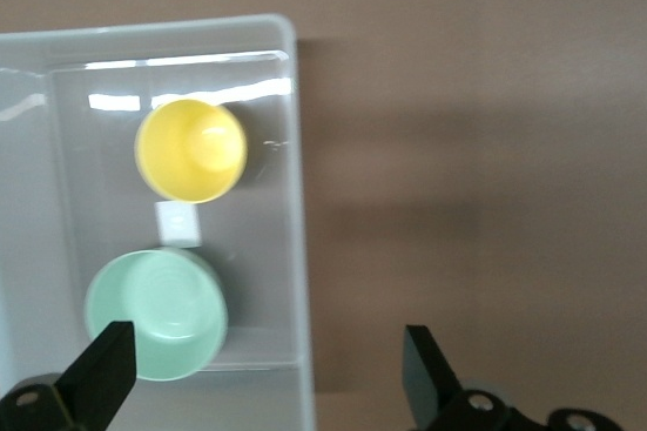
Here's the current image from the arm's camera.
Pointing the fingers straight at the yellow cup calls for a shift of 85 mm left and 67 mm up.
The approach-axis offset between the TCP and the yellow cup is 239 mm.
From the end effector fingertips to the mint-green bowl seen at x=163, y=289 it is 298 mm.
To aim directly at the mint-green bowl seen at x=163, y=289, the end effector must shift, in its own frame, down.
